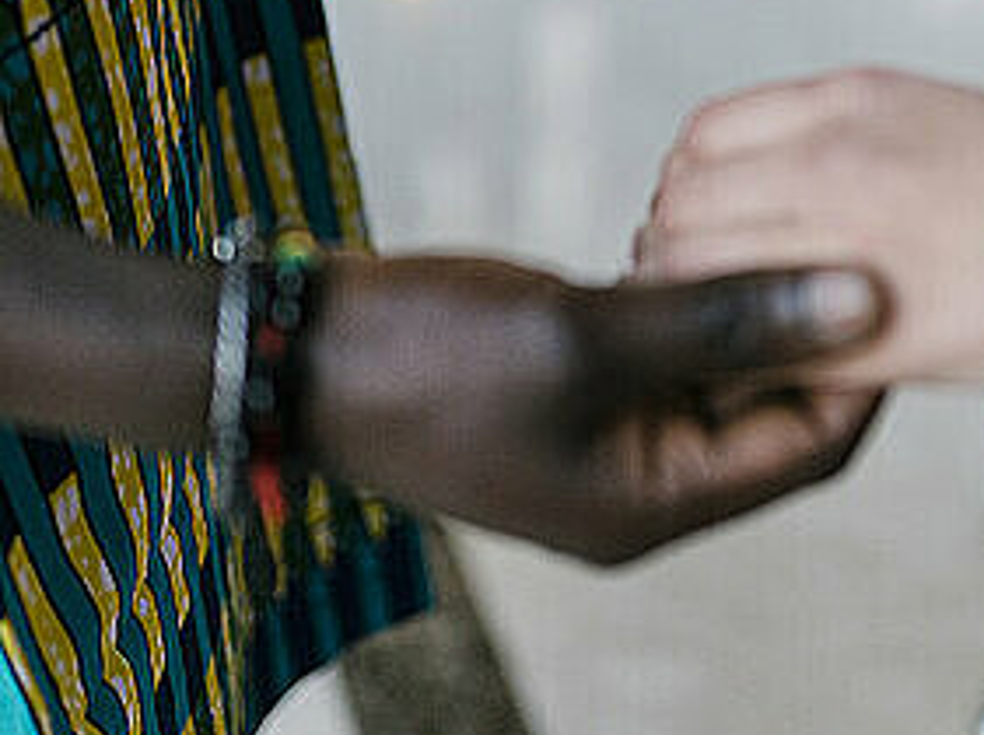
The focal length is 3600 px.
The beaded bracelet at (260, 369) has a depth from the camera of 82.1 cm.
